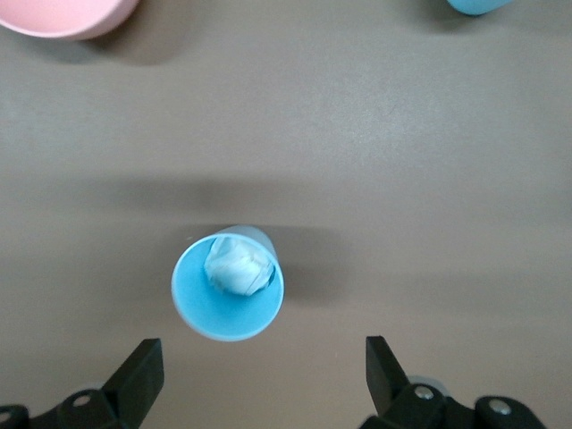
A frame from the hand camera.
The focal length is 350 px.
The gap between the jaw tips and the pink bowl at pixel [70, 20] is about 28.6cm.
